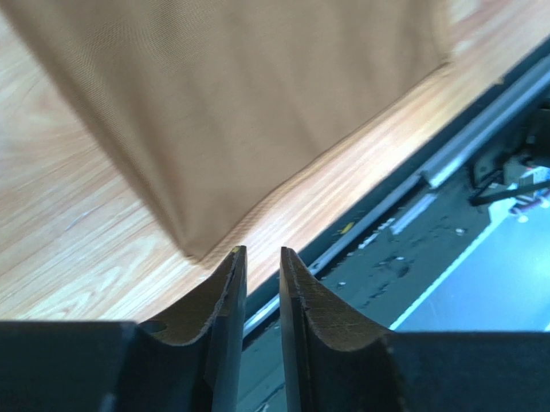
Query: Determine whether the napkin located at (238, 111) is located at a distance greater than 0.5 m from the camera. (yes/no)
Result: No.
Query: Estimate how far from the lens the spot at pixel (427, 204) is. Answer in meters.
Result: 0.341 m.
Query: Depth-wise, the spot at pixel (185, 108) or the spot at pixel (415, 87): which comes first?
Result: The spot at pixel (185, 108).
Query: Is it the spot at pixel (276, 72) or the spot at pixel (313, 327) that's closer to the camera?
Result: The spot at pixel (313, 327).
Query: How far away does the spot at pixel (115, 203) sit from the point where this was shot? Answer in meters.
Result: 0.192 m.
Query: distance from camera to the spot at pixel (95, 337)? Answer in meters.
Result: 0.032 m.
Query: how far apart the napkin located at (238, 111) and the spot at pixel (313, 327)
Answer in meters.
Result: 0.162 m.
